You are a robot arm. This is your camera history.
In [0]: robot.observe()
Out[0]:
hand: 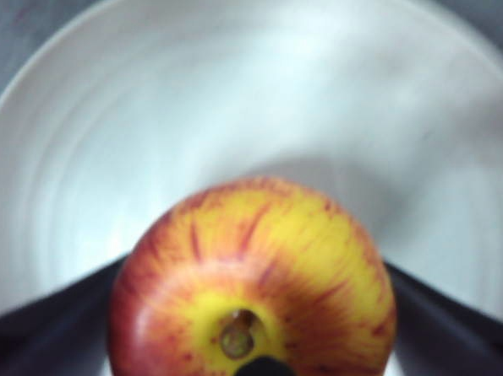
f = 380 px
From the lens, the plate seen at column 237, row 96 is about 14 cm away.
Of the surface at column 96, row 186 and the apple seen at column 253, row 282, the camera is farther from the surface at column 96, row 186.
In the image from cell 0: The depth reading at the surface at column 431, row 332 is 9 cm.
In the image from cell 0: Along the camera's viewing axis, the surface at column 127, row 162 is 15 cm out.
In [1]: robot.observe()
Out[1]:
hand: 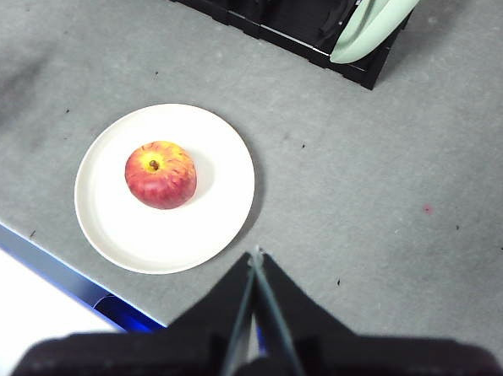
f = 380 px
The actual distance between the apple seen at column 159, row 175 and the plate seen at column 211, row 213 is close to 8 cm.
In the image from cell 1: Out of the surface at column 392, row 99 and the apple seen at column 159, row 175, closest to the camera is the apple seen at column 159, row 175.
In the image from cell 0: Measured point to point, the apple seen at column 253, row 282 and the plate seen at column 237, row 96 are 8 cm apart.
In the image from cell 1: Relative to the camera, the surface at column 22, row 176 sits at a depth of 46 cm.
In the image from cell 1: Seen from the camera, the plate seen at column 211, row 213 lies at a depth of 43 cm.
